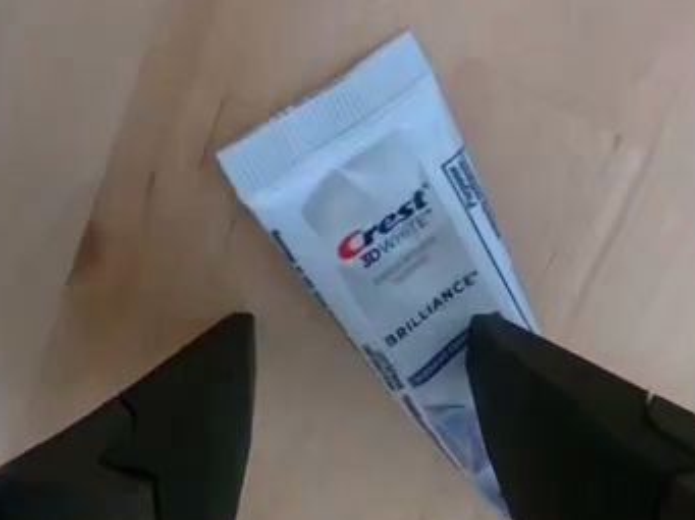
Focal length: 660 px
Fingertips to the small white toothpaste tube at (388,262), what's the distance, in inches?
0.6

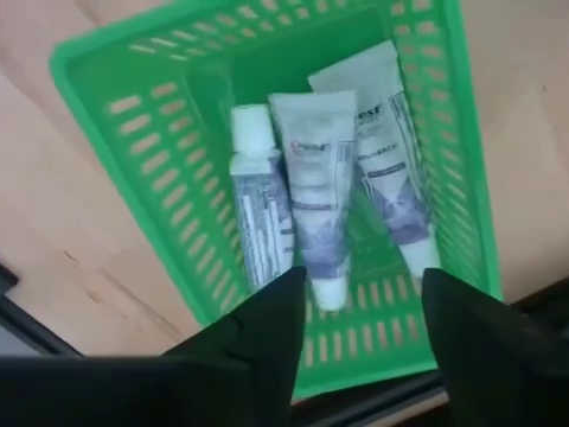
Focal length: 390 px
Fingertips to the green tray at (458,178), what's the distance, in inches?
2.0

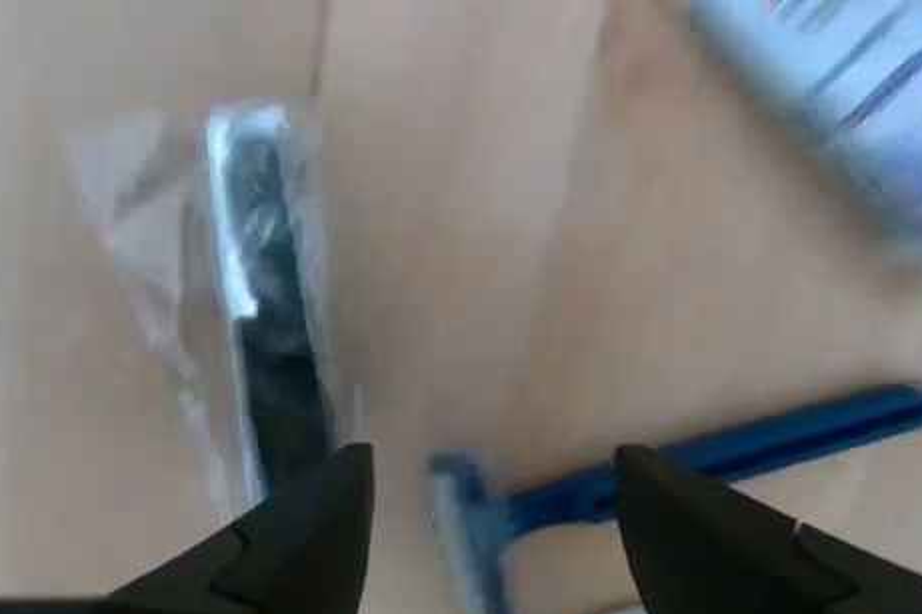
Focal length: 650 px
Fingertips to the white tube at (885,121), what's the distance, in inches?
3.6

